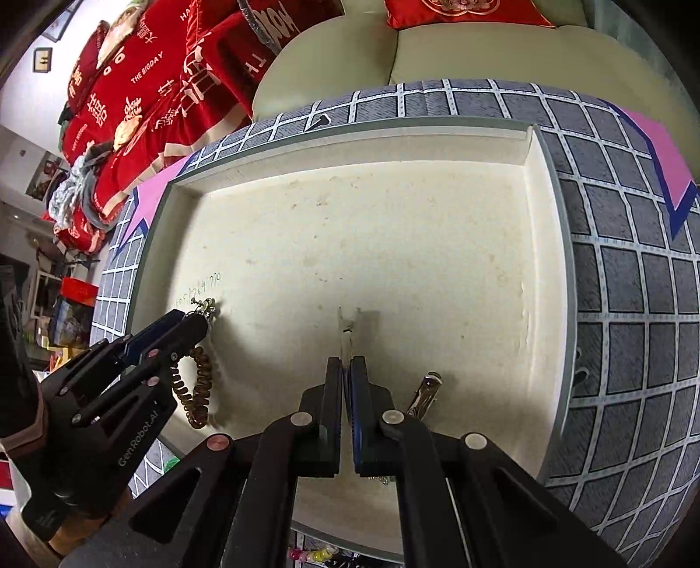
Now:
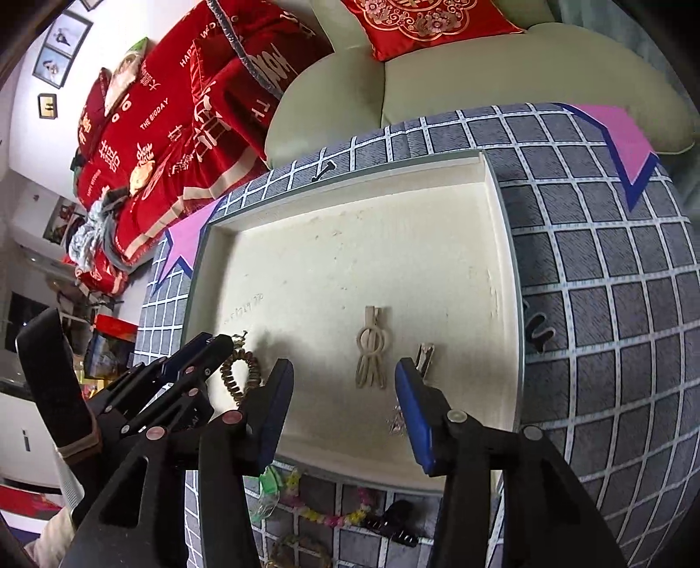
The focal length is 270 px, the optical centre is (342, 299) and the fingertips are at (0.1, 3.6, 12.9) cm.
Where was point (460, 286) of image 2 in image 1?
[484, 298]
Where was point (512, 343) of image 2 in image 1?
[546, 383]
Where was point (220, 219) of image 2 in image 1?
[183, 176]
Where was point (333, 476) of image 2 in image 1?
[297, 525]
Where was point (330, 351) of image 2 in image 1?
[297, 362]
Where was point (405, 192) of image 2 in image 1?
[418, 161]
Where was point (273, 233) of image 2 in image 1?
[243, 197]
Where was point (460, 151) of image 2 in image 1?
[497, 119]
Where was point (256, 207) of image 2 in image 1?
[225, 162]
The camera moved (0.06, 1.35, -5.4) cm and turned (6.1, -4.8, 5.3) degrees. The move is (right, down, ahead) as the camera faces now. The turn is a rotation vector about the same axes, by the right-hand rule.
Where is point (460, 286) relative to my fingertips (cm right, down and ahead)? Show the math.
Same point in image 1: (484, 298)
Lens distortion: noticeable, but triangulation still works here
With the camera's turn undone = (484, 298) rotated by (-6.1, 4.8, -5.3) degrees = (515, 313)
Disparity in x = 515 − 460 = 55 px
Pixels from centre = 515 − 342 = 173 px
Depth = (focal length × move right − pixels from centre × move ahead) ÷ disparity = (270 × 0.06 − 173 × (-5.4)) ÷ 55 = (16.2 − (-934.2)) ÷ 55 = 950.4 ÷ 55 = 17.3 cm
Right of the camera ≈ 8.1 cm
Down from the camera ≈ -0.9 cm
From the fingertips = (right, down, depth) − fingertips = (8.1, -0.9, 17.3) − (0.1, 3.6, 12.9) = (8.0, -4.5, 4.4) cm
Is that point where the fingertips would close? no
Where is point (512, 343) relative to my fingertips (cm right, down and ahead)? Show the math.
Same point in image 1: (546, 383)
Lens distortion: too large to triangulate
Estimated depth ≈ 12.1 cm
Right of the camera ≈ 9.0 cm
Down from the camera ≈ 2.3 cm
From the fingertips = (right, down, depth) − fingertips = (9.0, 2.3, 12.1) − (0.1, 3.6, 12.9) = (8.9, -1.3, -0.8) cm
Is that point where the fingertips would close? no
